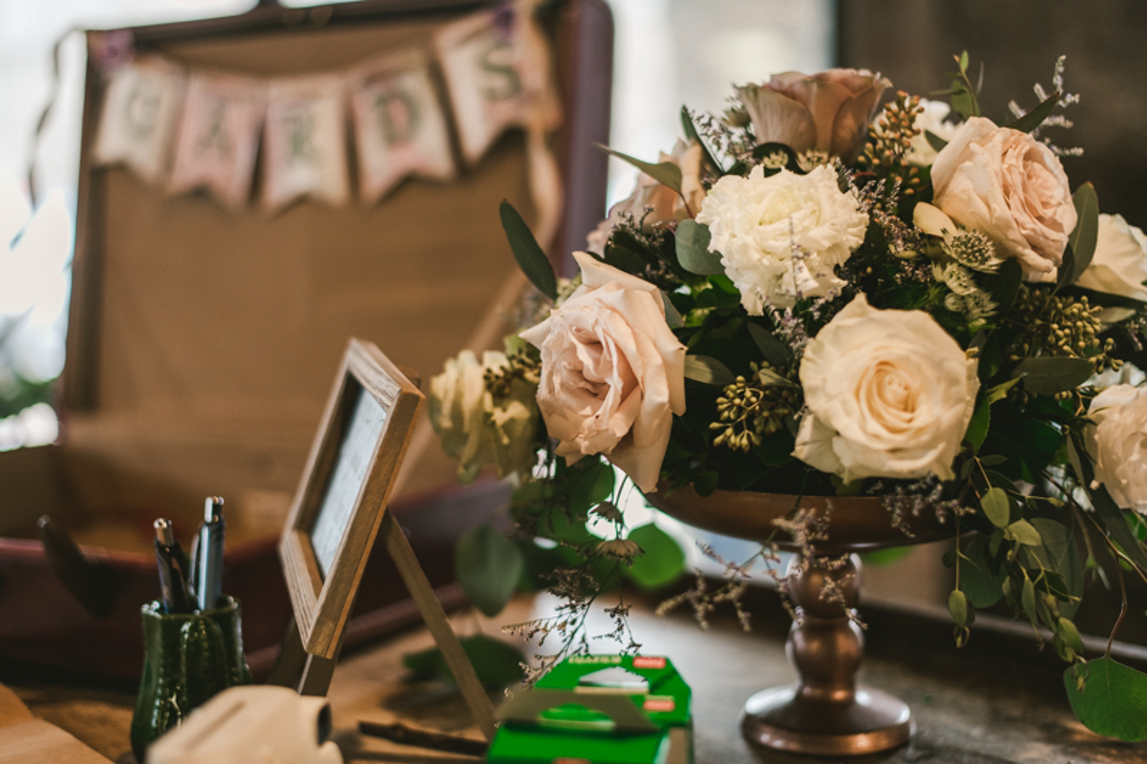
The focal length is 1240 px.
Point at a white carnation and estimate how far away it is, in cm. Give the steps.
Location: (783, 234)
Edges: (697, 220), (863, 235)
Size in the image = sqrt((863 - 697)^2 + (235 - 220)^2) = 167 px
Real size ≈ 7.8 cm
Depth = focal length * real size / size in the image = 1240 * 7.8 / 167 = 57.9 cm
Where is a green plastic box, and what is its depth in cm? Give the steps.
Location: (600, 714)
Edges: (499, 727), (690, 703)
Size in the image = sqrt((690 - 499)^2 + (727 - 703)^2) = 193 px
Real size ≈ 8.3 cm
Depth = focal length * real size / size in the image = 1240 * 8.3 / 193 = 53.3 cm
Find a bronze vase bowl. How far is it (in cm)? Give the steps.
Location: (819, 621)
Edges: (782, 495), (850, 753)
Size in the image = sqrt((850 - 782)^2 + (753 - 495)^2) = 267 px
Real size ≈ 14.7 cm
Depth = focal length * real size / size in the image = 1240 * 14.7 / 267 = 68.3 cm
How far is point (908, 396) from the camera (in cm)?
53.0
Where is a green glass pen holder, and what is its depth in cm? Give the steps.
Location: (185, 665)
Edges: (132, 750), (231, 598)
Size in the image = sqrt((231 - 132)^2 + (750 - 598)^2) = 181 px
Real size ≈ 9.0 cm
Depth = focal length * real size / size in the image = 1240 * 9.0 / 181 = 61.7 cm
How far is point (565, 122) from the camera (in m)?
1.02
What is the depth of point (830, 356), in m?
0.54
